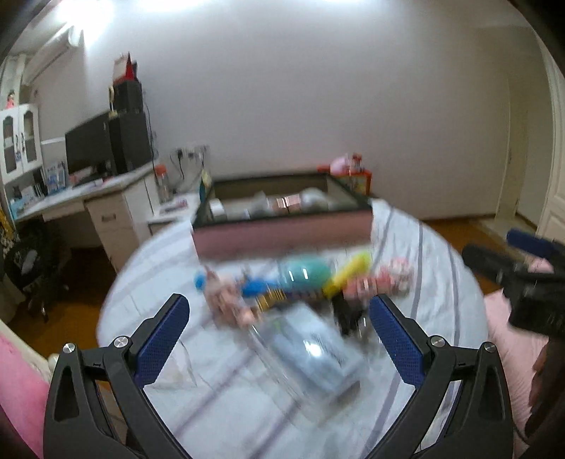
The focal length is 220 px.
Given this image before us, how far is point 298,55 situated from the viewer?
3.508 feet

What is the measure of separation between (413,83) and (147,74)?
1985 mm

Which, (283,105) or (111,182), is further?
(283,105)

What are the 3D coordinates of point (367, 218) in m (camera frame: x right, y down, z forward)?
(0.143, -0.023, 0.324)

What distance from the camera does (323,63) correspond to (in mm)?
1103

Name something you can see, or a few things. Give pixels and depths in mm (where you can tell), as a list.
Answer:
- clear packet (311, 348)
- yellow tube (350, 274): 229 mm
- copper cylinder (288, 202): 368 mm
- teal ball (306, 274): 239 mm

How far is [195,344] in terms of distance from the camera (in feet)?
0.594

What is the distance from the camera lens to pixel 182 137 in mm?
1264

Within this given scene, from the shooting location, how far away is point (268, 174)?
0.507m

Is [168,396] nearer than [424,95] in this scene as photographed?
Yes

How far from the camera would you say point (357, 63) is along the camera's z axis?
1.103m

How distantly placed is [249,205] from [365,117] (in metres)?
1.330

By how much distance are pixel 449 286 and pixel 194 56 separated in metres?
1.635

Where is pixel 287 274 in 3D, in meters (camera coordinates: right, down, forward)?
(0.011, 0.048, 0.246)

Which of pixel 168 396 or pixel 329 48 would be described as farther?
pixel 329 48

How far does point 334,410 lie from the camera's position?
120 mm

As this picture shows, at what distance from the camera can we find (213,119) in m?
1.234

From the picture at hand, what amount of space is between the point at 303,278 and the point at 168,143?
4.748ft
